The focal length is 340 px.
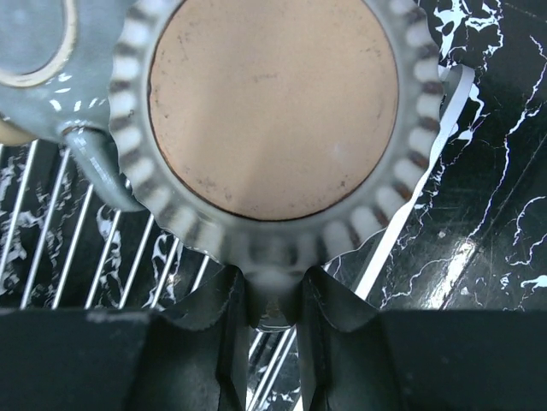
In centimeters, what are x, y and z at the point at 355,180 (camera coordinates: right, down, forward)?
(2.0, -0.7, 8.5)

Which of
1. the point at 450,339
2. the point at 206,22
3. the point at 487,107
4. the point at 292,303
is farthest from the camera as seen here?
the point at 487,107

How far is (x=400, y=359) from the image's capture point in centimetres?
3.1

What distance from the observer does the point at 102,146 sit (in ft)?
0.49

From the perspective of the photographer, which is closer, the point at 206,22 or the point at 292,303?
the point at 206,22

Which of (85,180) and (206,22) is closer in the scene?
(206,22)

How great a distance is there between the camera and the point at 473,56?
0.23 meters

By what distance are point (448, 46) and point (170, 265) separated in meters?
0.27

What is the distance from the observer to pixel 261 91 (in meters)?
0.08

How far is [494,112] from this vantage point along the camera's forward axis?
234mm

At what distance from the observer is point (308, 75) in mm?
77

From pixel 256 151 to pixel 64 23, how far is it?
10.4 centimetres

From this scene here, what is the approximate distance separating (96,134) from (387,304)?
0.762ft

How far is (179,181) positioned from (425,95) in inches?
2.56

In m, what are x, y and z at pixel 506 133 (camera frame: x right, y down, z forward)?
(0.163, -0.054, 0.235)

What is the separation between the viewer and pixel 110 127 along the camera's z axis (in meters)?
0.08

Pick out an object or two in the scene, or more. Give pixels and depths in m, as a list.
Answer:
- ribbed grey-beige cup (273, 111): 0.078 m

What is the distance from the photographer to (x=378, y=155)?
0.08 meters
